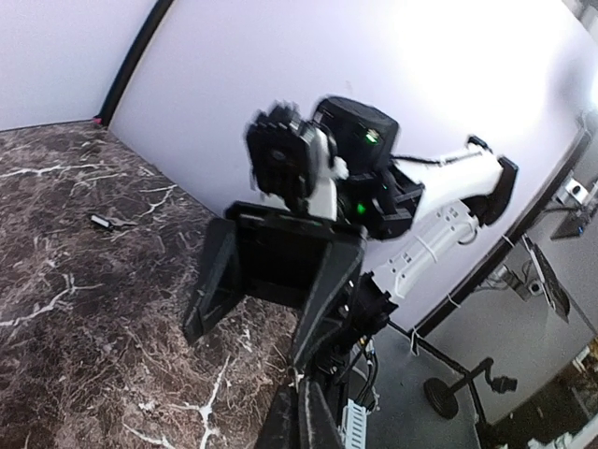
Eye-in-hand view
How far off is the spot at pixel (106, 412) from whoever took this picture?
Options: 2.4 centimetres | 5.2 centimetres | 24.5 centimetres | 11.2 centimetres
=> 24.5 centimetres
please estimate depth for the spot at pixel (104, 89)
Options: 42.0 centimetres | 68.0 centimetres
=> 68.0 centimetres
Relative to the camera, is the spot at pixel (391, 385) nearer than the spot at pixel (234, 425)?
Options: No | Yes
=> No
